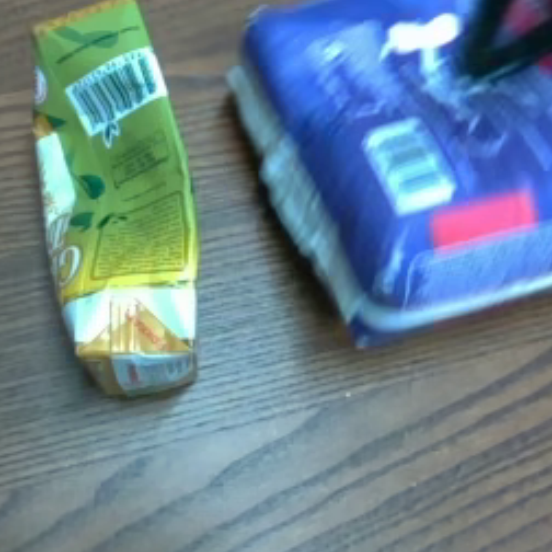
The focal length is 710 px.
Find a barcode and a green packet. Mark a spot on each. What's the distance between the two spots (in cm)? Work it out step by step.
Barcode: pixel (123, 86), depth ≈ 24.0 cm
Green packet: pixel (112, 163), depth ≈ 24.0 cm
Gap across the image ≈ 2.6 cm
Depth gap = 24.0 - 24.0 = 0.0 cm
Distance = sqrt(gap across the image^2 + depth gap^2) = sqrt(2.6^2 + 0.0^2) = 2.6 cm
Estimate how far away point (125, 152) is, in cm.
23.8
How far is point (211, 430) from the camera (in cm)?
27.0
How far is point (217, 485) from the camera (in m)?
0.264
